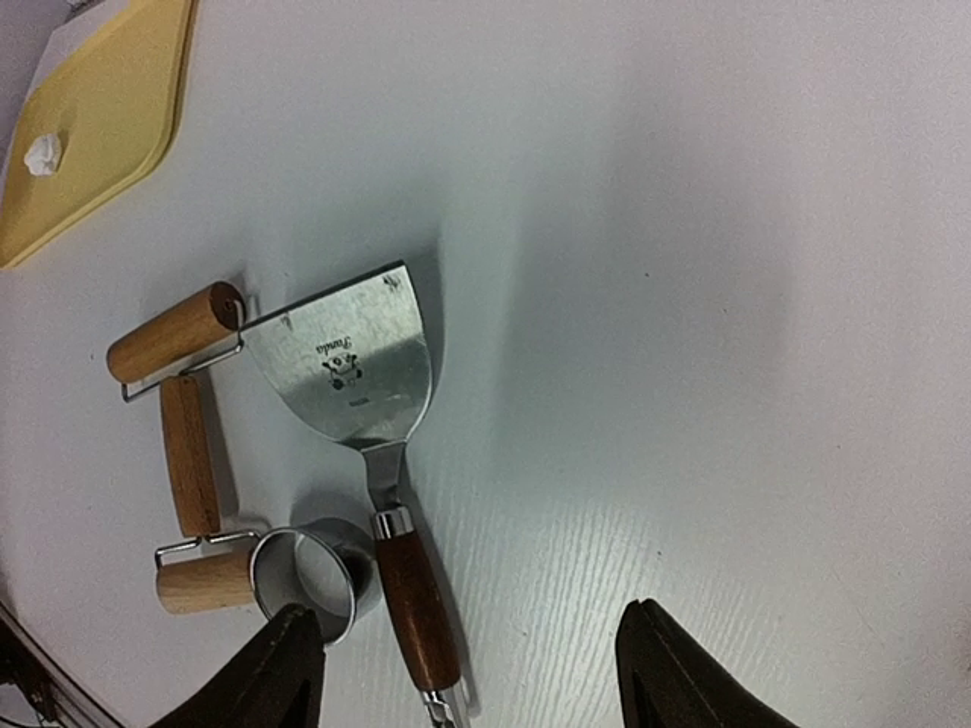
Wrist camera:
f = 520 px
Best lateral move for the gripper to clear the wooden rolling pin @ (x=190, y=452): right.
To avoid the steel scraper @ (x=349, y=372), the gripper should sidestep right.
